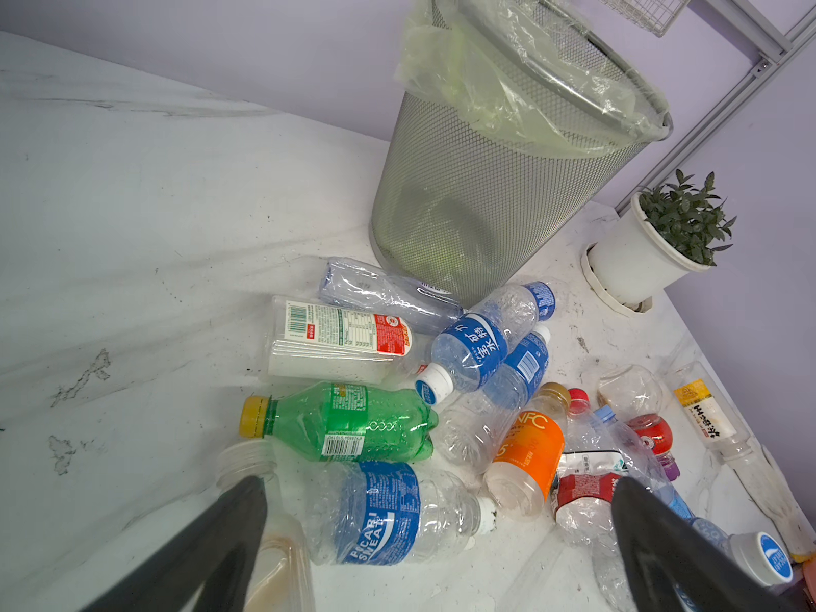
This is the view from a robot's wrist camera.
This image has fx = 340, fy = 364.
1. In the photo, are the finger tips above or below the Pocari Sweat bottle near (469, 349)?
In the photo, the finger tips are below the Pocari Sweat bottle near (469, 349).
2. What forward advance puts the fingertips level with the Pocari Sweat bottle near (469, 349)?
Only counting the approach direction, the Pocari Sweat bottle near (469, 349) is forward of the fingertip plane by 8.0 in.
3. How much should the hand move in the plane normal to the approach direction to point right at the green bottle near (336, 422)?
In the end effector's frame, pointing the fingers straight at the green bottle near (336, 422) calls for a shift of 3.2 in left and 4.5 in down.
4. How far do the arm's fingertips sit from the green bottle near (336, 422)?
Measured from the fingertips, the green bottle near (336, 422) is 7.9 in away.
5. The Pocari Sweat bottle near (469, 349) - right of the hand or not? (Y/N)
Y.
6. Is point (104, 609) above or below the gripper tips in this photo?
Point (104, 609) appears below the gripper tips in the photo.
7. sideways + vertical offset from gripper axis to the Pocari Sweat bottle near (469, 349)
The alignment correction needed for the Pocari Sweat bottle near (469, 349) in the tool frame is 1.1 in right and 3.6 in down.
